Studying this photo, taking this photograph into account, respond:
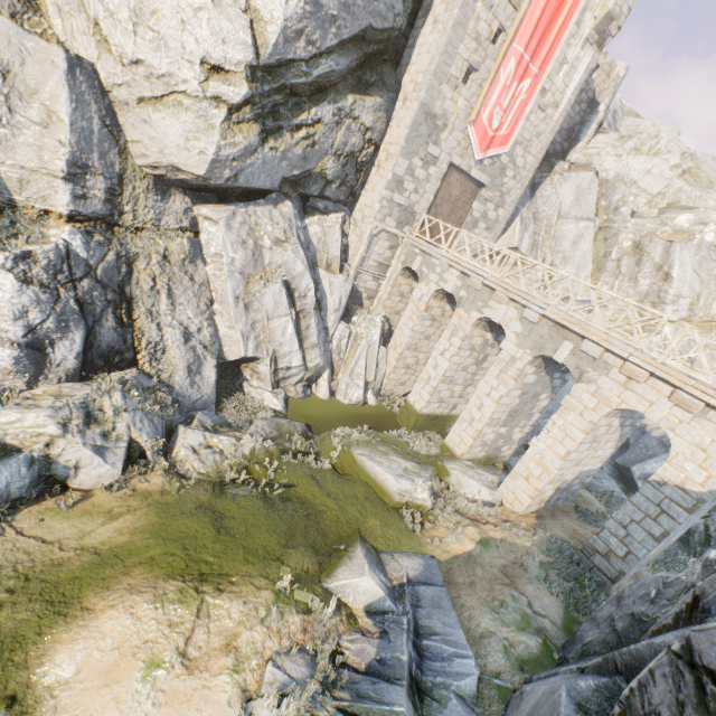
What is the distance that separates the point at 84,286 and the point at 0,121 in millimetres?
4940

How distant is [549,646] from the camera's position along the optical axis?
28.1 feet

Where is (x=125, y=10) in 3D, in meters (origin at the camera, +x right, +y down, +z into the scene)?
(-7.17, -10.73, 11.06)

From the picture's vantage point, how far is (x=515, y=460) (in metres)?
17.5

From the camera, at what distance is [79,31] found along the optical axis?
11500mm

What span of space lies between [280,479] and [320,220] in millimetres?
12569

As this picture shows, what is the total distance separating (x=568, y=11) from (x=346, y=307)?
17118 mm

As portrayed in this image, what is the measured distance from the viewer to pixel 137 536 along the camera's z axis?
827 cm

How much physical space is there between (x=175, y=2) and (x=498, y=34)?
13.6m

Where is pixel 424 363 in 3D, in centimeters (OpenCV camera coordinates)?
(374, 28, 2012)

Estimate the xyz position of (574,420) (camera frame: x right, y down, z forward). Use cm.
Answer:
(707, 203, 1169)

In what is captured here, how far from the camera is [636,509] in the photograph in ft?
33.3

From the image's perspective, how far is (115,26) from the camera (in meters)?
11.2

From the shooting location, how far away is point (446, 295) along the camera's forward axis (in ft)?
58.7

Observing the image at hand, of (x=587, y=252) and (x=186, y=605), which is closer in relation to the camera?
(x=186, y=605)

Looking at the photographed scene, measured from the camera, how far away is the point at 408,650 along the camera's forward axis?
23.9ft

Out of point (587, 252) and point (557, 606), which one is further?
point (587, 252)

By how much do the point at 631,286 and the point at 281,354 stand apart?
78.9 ft

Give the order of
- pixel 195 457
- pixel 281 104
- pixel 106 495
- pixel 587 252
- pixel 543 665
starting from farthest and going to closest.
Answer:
pixel 587 252 > pixel 281 104 > pixel 195 457 > pixel 106 495 > pixel 543 665

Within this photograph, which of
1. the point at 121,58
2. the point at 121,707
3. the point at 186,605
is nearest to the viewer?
the point at 121,707

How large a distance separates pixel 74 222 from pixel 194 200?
14.6 feet

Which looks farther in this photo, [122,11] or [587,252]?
[587,252]

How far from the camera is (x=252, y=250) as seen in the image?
14.9 m
